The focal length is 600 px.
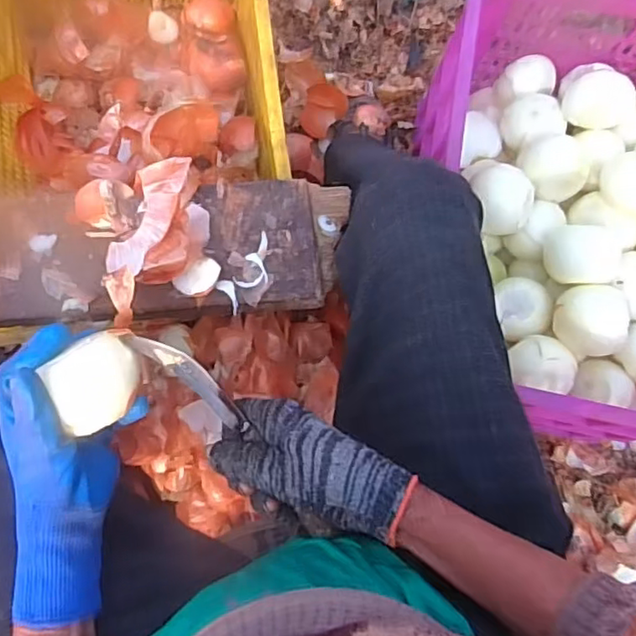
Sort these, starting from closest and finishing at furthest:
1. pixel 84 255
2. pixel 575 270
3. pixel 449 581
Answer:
1. pixel 449 581
2. pixel 84 255
3. pixel 575 270

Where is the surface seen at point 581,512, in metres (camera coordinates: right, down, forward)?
(0.356, 0.261, 0.881)

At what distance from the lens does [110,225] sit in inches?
22.65

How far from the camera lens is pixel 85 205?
1.862 feet

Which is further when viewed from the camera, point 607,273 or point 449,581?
point 607,273

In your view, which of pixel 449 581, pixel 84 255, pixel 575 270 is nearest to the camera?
pixel 449 581

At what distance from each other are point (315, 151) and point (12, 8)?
1.553ft

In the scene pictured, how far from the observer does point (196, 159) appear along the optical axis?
2.478 feet

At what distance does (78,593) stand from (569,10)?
2.846 ft

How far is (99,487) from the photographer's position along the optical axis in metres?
0.428

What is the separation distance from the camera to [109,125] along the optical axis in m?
0.765

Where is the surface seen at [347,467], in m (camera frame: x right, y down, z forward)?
(0.017, 0.097, 0.411)

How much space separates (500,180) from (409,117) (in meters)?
0.275

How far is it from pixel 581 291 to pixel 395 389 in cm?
35.8

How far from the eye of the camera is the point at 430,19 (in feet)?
3.345

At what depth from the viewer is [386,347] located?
1.727ft

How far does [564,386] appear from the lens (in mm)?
764

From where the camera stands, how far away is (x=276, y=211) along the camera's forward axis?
2.049 ft

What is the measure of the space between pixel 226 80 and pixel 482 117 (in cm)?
36.8

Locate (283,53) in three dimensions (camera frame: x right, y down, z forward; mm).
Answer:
(-62, -447, 970)

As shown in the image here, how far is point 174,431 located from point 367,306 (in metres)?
0.302

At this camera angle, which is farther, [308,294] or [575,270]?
[575,270]

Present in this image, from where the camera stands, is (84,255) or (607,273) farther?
(607,273)
